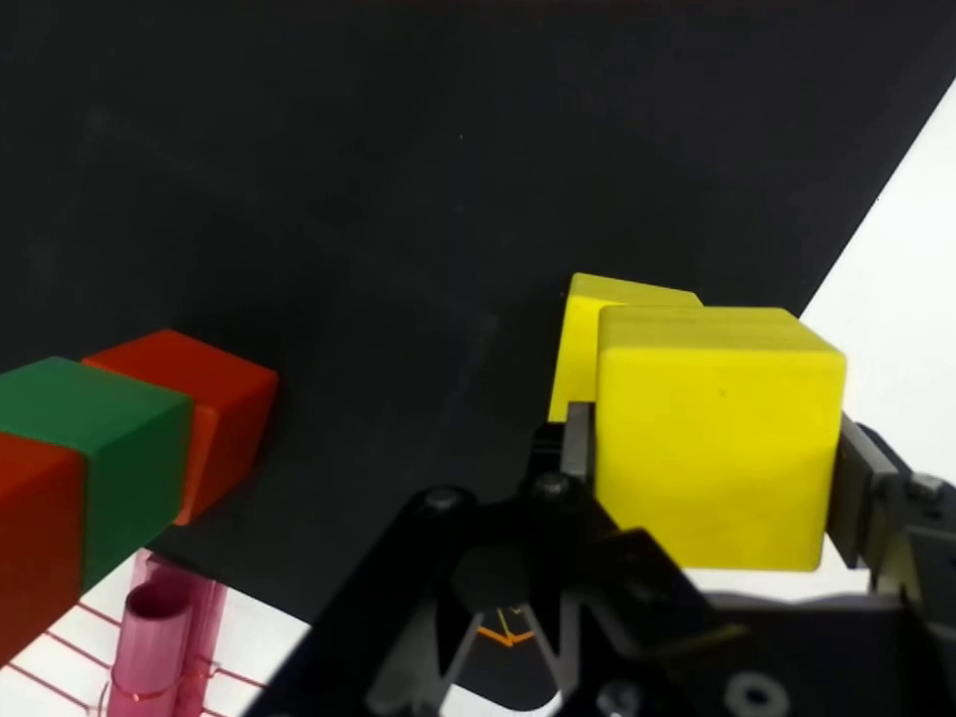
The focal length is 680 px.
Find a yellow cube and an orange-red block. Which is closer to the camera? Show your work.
Yellow cube: at (719, 376), depth ≈ 14.1 cm
Orange-red block: at (165, 359), depth ≈ 25.4 cm
Depths: 14.1 < 25.4
Closer: yellow cube
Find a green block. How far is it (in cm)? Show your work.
Location: (64, 404)
Endpoints: (29, 365), (165, 526)
Span in pixels = √((165 − 29)² + (526 − 365)²) = 211 px
Actual span ≈ 6.6 cm
Depth = focal length × actual span ÷ span in pixels = 680 × 6.6 ÷ 211 = 21.3 cm
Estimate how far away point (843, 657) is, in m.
0.085
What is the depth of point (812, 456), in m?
0.146
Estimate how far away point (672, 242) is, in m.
0.263
